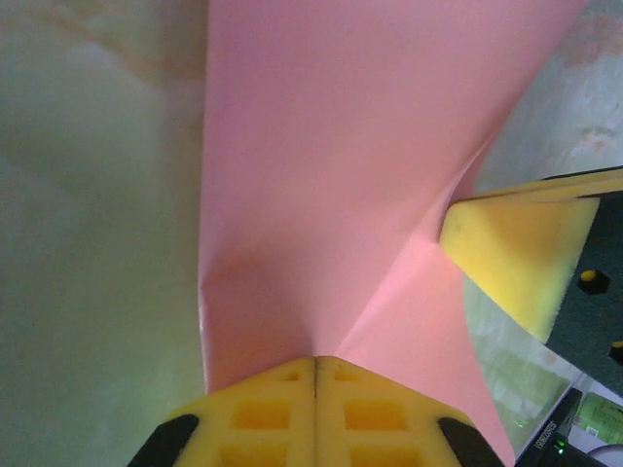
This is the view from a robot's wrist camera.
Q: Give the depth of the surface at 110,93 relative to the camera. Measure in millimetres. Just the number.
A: 49
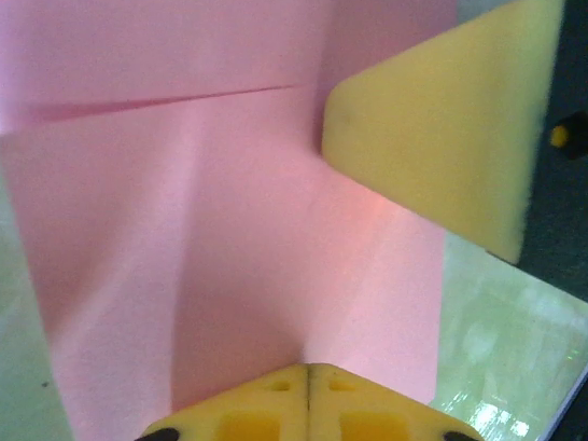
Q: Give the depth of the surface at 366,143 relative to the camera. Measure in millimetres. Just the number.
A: 71
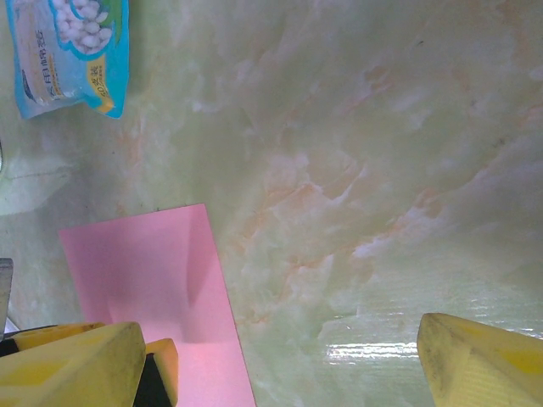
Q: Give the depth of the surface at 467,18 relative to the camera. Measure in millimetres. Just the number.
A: 102
